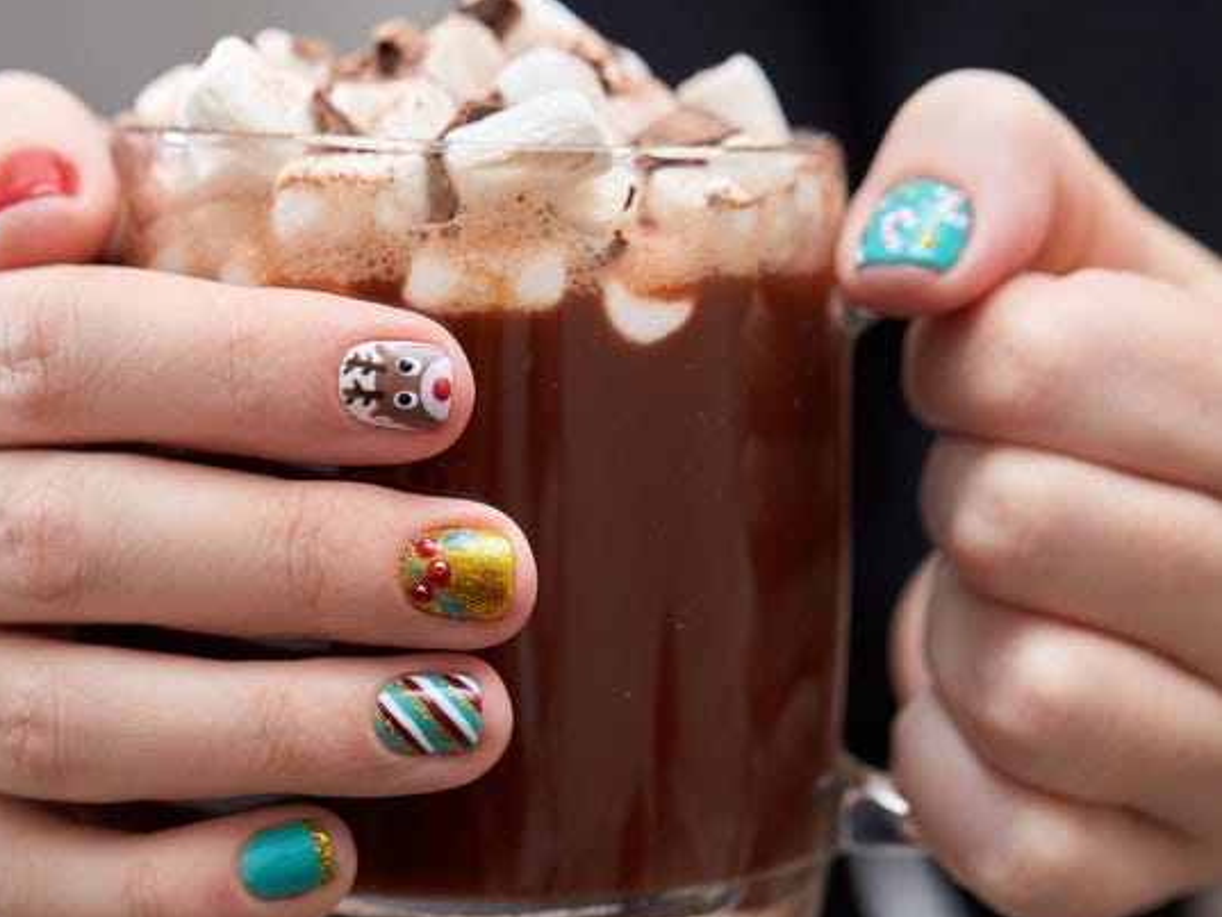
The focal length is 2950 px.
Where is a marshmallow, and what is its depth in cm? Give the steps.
Position in the image: (524, 144)
Edge pixels: (447, 169), (604, 128)
Span in pixels = √((604 - 447)² + (169 - 128)²) = 162 px
Actual span ≈ 1.7 cm
Depth = focal length · actual span / span in pixels = 2950 · 1.7 / 162 = 31.0 cm
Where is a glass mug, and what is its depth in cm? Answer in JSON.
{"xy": [626, 540], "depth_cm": 33.1}
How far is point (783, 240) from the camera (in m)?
0.34
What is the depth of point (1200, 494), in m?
0.34
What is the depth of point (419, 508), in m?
0.32
